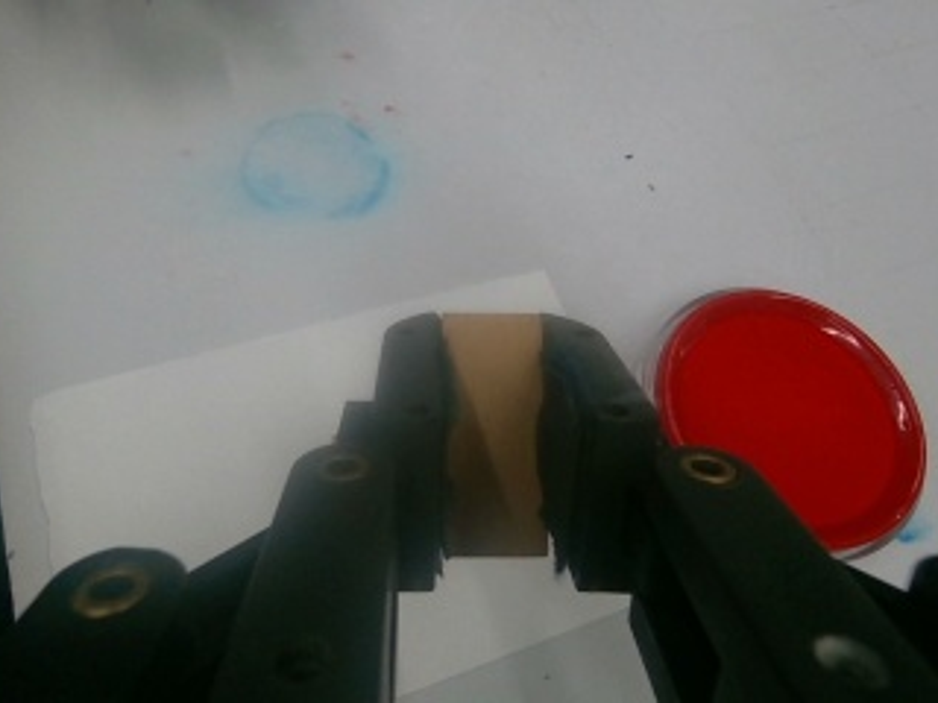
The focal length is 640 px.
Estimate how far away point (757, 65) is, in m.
0.256
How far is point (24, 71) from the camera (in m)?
0.217
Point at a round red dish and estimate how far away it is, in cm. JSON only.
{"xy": [789, 420], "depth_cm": 17.6}
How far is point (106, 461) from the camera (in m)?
0.166
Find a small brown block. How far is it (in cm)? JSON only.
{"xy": [493, 452], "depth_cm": 9.7}
